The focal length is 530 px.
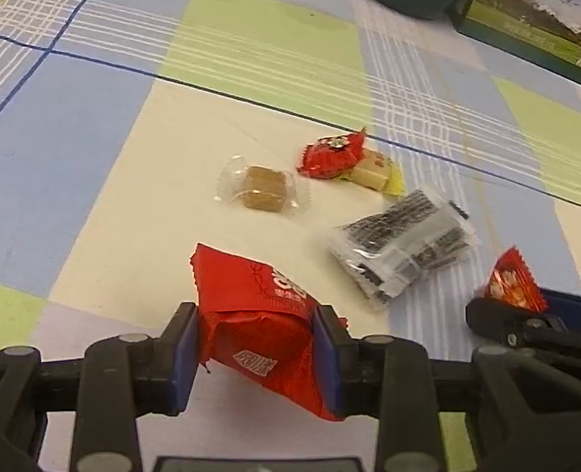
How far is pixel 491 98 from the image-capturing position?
0.44m

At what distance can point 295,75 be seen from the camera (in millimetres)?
360

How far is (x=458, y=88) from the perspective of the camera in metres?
0.43

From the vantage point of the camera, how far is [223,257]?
0.541 ft

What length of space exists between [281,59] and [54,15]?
0.17m

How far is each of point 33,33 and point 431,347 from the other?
313 mm

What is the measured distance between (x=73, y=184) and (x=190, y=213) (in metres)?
0.06

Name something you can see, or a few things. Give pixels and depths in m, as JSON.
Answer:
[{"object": "red plastic snack pouch", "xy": [254, 327], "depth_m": 0.146}]

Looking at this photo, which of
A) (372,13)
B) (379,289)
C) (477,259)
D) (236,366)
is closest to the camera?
(236,366)

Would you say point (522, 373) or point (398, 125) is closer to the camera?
point (522, 373)

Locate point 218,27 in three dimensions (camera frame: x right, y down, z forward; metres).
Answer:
(-0.054, -0.159, 0.378)

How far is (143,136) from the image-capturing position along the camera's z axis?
0.28 metres

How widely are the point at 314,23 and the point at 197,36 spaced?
124 millimetres

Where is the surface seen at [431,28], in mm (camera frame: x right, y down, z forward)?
(155, -221, 525)

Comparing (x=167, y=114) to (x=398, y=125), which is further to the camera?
(x=398, y=125)

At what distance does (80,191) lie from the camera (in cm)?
23.7

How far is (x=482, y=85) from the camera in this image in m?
0.46

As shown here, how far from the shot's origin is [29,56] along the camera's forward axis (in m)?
0.29
